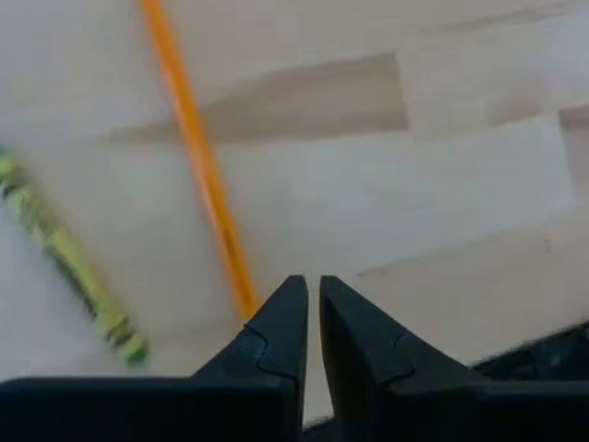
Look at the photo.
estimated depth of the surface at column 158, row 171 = 14.8 centimeters
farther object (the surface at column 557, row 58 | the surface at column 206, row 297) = the surface at column 557, row 58
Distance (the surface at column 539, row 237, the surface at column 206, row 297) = 14.5 centimeters
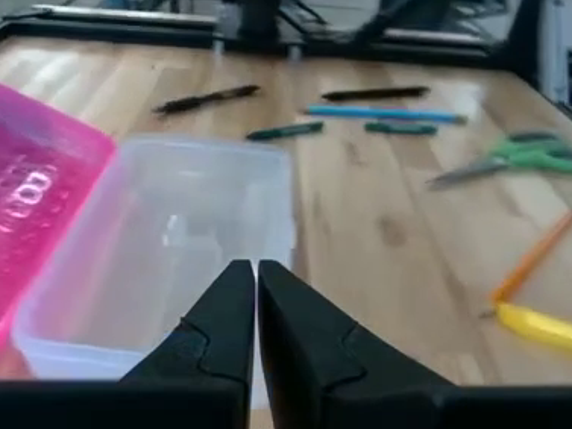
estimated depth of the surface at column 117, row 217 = 34.2 centimeters
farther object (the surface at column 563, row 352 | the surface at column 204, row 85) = the surface at column 204, row 85
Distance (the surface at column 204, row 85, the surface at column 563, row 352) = 43.9 centimeters
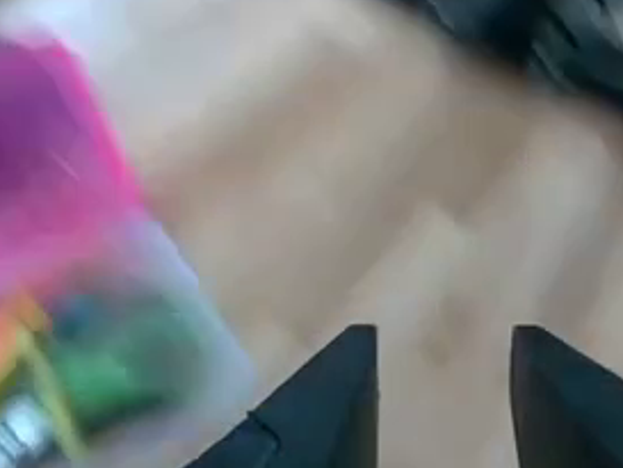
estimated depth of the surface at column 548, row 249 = 50.5 centimeters
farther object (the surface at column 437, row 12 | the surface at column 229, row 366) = the surface at column 437, row 12
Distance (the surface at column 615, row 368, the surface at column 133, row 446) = 29.1 centimeters
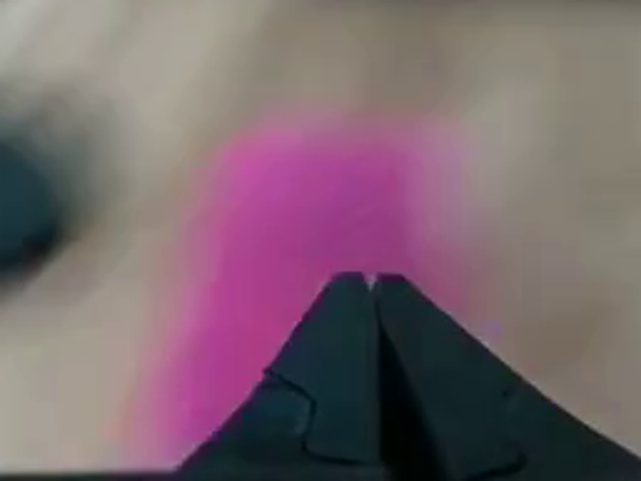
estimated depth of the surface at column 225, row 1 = 58.7 centimeters
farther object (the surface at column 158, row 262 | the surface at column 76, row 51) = the surface at column 76, row 51
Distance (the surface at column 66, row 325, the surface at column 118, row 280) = 3.5 centimeters
